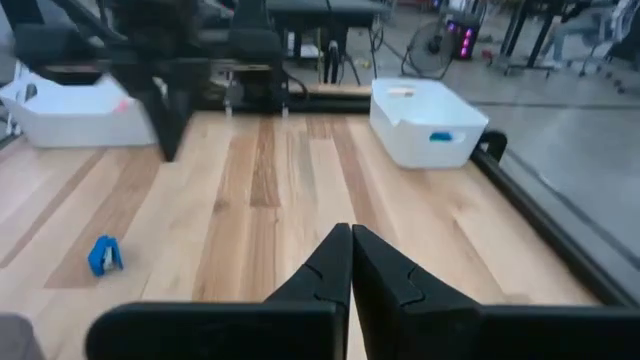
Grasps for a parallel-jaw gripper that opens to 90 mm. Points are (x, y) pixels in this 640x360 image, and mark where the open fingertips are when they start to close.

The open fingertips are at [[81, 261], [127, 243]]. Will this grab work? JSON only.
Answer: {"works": true}

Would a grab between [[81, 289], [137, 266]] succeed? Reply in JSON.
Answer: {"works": false, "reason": "misses"}

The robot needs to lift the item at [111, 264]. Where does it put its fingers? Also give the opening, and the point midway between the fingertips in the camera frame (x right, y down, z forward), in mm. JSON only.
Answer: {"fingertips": [[78, 268], [132, 249]], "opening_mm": 47, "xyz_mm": [-213, 76, 322]}

